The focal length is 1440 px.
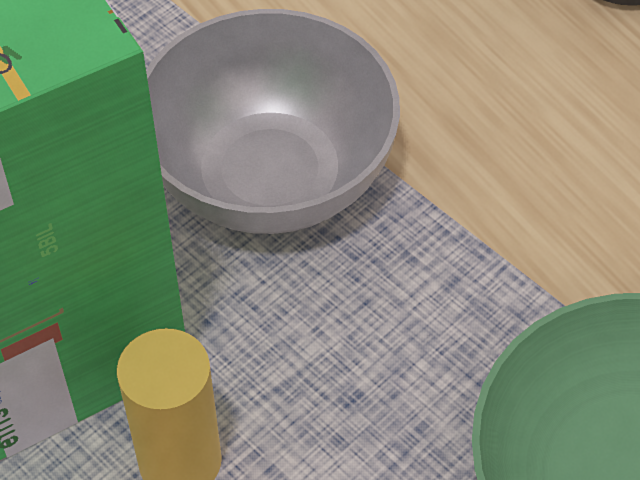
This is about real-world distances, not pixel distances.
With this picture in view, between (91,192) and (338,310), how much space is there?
0.174 m

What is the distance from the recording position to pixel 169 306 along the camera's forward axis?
58.2 centimetres

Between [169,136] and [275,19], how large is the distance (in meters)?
0.075

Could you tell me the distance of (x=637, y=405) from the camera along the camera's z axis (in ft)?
2.004

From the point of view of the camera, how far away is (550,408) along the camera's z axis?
60.5 cm

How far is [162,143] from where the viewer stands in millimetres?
668

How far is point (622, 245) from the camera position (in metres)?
0.666

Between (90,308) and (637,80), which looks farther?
(637,80)

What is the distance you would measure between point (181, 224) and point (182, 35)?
88mm

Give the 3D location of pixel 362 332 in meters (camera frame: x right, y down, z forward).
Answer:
(0.019, 0.041, 0.636)

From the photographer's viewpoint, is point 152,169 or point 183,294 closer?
point 152,169

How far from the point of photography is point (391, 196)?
2.229 feet

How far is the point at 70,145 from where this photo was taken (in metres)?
0.477

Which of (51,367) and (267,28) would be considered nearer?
(51,367)

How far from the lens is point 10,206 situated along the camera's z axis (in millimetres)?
483

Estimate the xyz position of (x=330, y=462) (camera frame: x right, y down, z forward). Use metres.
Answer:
(0.004, 0.093, 0.600)

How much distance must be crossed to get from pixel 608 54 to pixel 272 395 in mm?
259
